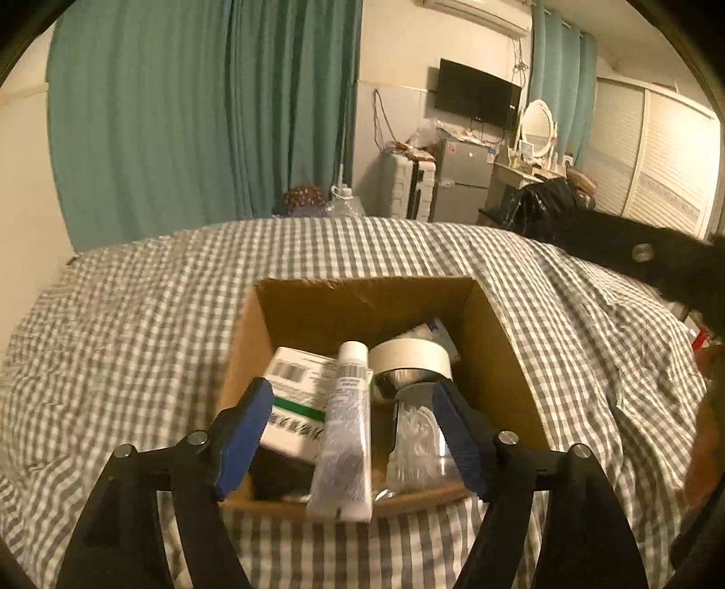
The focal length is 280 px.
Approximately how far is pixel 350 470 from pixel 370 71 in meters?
2.20

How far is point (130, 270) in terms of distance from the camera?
1.314ft

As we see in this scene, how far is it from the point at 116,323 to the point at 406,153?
1762 mm

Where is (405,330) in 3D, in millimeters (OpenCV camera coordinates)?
(55, 22, 287)

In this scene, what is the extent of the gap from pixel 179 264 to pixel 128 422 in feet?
0.96

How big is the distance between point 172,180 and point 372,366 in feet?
4.25

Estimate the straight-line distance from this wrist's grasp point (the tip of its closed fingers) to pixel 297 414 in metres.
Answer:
0.06

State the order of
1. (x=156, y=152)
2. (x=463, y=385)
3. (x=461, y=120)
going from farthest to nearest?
1. (x=461, y=120)
2. (x=156, y=152)
3. (x=463, y=385)

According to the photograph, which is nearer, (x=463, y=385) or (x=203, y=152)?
(x=463, y=385)

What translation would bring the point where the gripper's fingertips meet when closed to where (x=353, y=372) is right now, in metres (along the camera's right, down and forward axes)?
(0.001, 0.005, 0.042)

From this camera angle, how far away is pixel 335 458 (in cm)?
13.5

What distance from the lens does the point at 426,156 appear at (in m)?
1.52

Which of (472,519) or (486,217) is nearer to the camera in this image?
(472,519)

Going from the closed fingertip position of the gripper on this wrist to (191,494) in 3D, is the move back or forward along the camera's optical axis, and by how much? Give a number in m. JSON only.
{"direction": "back", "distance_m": 0.079}

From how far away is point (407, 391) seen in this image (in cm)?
23.0

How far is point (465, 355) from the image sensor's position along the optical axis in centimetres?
27.5

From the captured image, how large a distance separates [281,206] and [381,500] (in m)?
2.25

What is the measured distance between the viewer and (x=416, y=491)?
0.17 meters

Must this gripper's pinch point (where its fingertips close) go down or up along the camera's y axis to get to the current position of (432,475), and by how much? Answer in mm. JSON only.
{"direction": "down", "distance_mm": 88}

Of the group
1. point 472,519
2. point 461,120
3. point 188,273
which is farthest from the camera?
point 461,120

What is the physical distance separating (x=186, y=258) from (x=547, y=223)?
136.2 centimetres

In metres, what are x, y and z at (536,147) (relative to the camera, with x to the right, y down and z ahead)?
(1.536, -1.356, 1.660)

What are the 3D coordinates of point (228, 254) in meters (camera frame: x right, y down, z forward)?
(-0.207, -0.092, 0.428)

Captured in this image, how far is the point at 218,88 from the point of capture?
1242mm

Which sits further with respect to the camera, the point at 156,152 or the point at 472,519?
the point at 156,152

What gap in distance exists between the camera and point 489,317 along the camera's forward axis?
232 millimetres

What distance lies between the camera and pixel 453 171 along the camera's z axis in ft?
5.15
